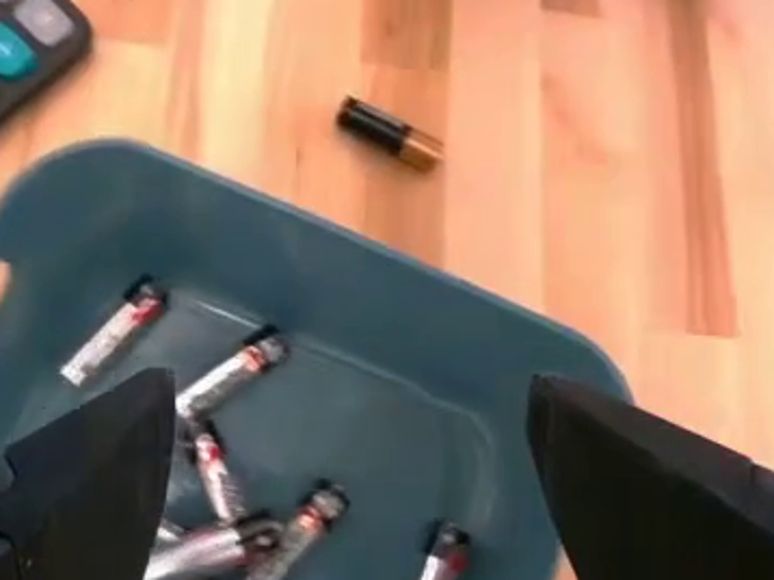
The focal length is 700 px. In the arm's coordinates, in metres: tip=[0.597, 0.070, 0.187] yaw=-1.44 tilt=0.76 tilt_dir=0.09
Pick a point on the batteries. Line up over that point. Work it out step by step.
Batteries: at (234, 518)
Spot straight below the gripper: (307, 510)
Gap right in the picture: about -0.026 m
Gap up in the picture: about -0.003 m
Picture right, in the arm's axes = (cos(yaw), sin(yaw)) = (cos(-1.44), sin(-1.44)) = (0.130, -0.991)
Picture up, in the arm's axes = (-sin(yaw), cos(yaw)) = (0.991, 0.130)
Move = gap right * picture right + gap up * picture up = -0.026 * (0.130, -0.991) + (-0.003) * (0.991, 0.130) = (-0.006, 0.025) m
Target = tip + move = (0.597, 0.070) + (-0.006, 0.025) = (0.591, 0.095) m
Distance to move = sqrt((-0.006)^2 + 0.025^2) = 0.026 m
Lined up already (within 0.02 m)? 0.026 >= 0.02, so no
